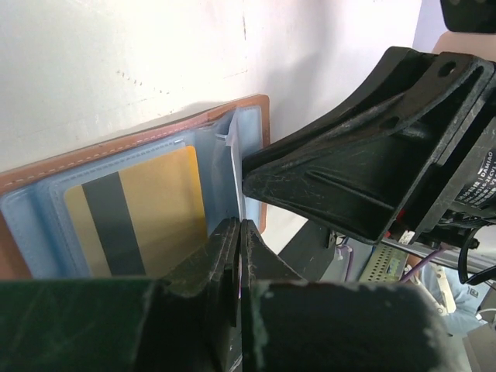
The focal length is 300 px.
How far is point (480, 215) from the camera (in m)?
0.182
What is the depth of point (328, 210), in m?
0.169
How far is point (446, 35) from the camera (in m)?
0.177
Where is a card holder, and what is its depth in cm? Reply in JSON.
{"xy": [60, 243], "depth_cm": 10.4}
